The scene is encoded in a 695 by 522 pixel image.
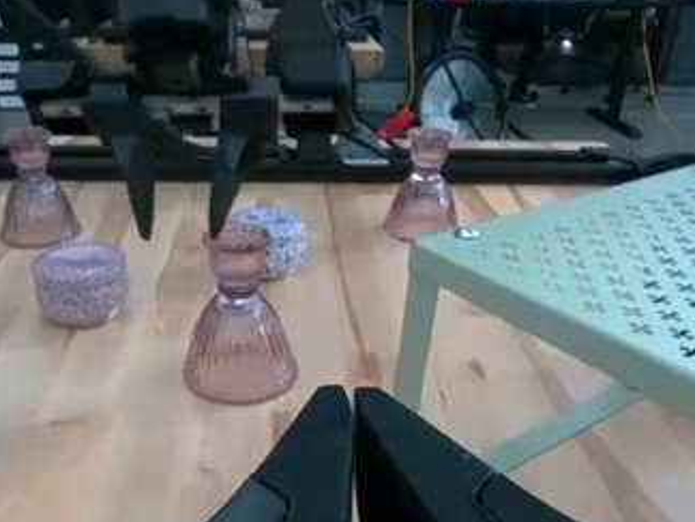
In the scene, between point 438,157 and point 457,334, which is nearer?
point 457,334

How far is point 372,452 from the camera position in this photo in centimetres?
8.7

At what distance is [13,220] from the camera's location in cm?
58.4

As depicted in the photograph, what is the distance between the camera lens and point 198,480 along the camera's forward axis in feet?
1.09

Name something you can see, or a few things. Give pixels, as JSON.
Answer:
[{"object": "pinkish glass cup", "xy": [234, 323]}]

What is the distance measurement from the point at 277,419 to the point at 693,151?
14.422ft

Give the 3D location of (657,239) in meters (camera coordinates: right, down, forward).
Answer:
(0.120, -0.008, 0.281)

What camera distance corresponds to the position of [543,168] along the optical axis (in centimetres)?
80.5

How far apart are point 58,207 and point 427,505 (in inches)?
23.29

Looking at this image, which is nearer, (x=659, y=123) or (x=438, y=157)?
(x=438, y=157)

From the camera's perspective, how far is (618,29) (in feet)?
15.99

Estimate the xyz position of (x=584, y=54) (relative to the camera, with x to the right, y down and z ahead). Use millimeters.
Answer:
(1602, -1395, 4972)

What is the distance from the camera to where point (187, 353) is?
410mm

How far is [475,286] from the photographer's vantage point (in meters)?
0.25

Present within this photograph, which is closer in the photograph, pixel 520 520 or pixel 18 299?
pixel 520 520

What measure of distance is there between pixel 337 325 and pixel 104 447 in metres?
0.18

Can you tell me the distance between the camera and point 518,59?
15.458ft

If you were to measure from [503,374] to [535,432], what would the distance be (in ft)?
0.19
